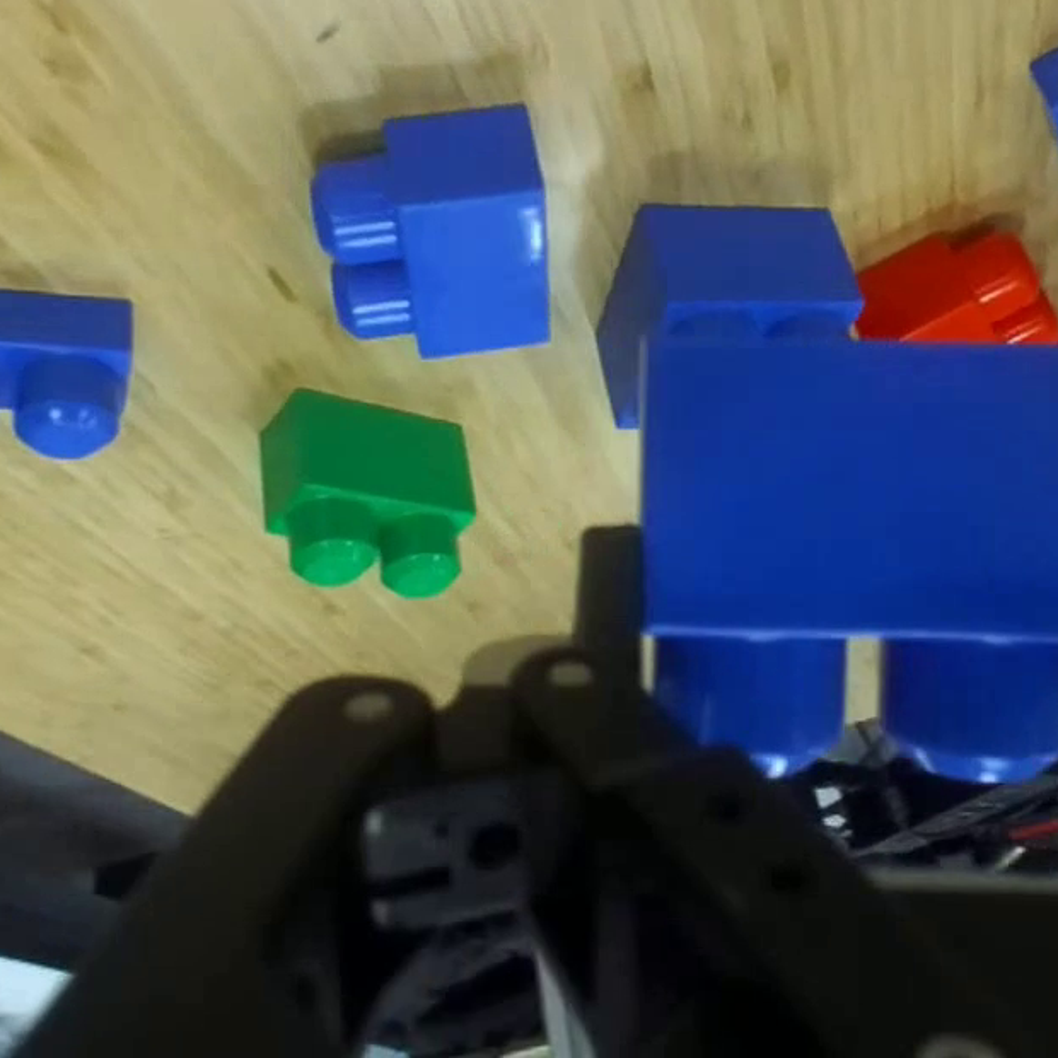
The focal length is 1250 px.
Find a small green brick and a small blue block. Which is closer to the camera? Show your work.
Small green brick: pixel (369, 470), depth ≈ 40.1 cm
Small blue block: pixel (896, 488), depth ≈ 14.8 cm
Depths: 14.8 < 40.1
Answer: small blue block
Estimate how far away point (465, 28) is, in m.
0.30
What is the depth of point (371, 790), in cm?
10.4
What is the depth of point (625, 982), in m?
0.10
